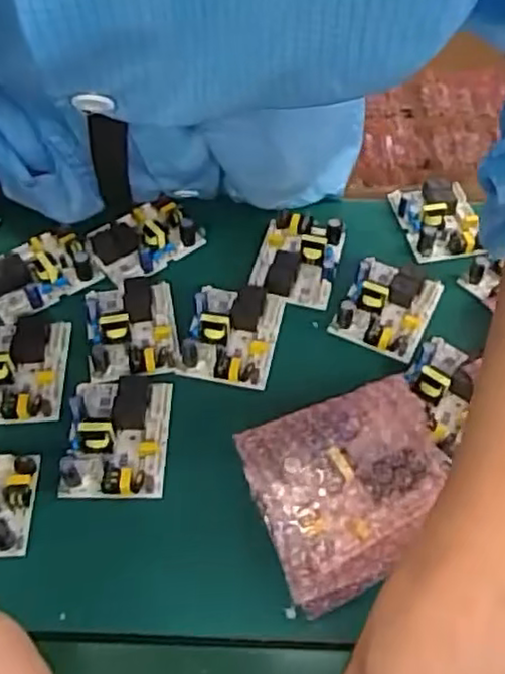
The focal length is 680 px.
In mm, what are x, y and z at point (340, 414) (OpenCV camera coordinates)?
(50, 44, 389)

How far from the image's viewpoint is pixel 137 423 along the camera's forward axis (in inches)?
17.54

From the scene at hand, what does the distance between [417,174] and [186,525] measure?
0.637 metres

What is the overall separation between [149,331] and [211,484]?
118mm

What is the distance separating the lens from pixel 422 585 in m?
0.316

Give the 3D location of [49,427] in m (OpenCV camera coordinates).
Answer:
(-0.130, 0.057, 0.442)

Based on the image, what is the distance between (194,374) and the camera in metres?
0.470

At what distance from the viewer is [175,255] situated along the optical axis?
538mm

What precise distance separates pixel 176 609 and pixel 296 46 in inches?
12.28

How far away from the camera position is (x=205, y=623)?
39.8 centimetres

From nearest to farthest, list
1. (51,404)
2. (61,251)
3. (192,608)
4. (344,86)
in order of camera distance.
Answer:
(344,86)
(192,608)
(51,404)
(61,251)

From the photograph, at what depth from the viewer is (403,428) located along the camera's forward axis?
15.17 inches

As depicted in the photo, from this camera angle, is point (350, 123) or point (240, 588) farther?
point (350, 123)

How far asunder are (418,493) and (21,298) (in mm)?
315

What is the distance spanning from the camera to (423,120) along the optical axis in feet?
3.216

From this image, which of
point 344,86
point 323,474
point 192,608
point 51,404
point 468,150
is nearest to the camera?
point 344,86

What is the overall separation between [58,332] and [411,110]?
2.319 ft

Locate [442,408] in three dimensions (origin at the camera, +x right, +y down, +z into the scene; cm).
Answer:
(12.5, 4.7, 45.0)

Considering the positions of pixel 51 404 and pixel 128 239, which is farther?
pixel 128 239

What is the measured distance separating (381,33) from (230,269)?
0.956ft

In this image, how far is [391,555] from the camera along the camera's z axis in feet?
1.202

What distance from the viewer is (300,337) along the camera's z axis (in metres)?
0.494

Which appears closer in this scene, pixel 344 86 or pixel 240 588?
pixel 344 86
